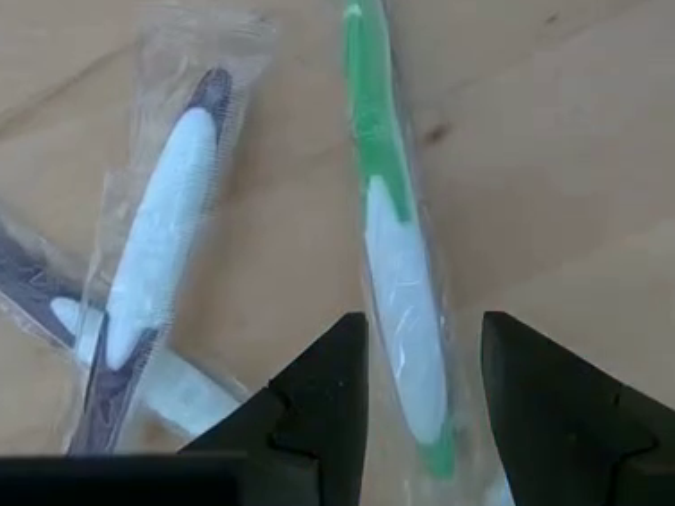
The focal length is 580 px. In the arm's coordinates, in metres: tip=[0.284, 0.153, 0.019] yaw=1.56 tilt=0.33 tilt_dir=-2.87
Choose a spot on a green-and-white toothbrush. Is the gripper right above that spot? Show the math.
Green-and-white toothbrush: pixel (389, 244)
Spot straight below the gripper: (420, 313)
Error right in the picture ≈ -0.006 m
Error up in the picture ≈ 0.016 m
Picture right, in the arm's axes = (cos(yaw), sin(yaw)) = (cos(1.56), sin(1.56)) = (0.011, 1.000)
Picture up, in the arm's axes = (-sin(yaw), cos(yaw)) = (-1.000, 0.011)
Move = error right × picture right + error up × picture up = -0.006 × (0.011, 1.000) + 0.016 × (-1.000, 0.011) = (-0.016, -0.006) m
Target = tip + move = (0.284, 0.153) + (-0.016, -0.006) = (0.268, 0.147) m
Distance to move = √((-0.016)² + (-0.006)²) = 0.017 m
Lined up (within 0.02 m)? 0.017 < 0.02, so yes
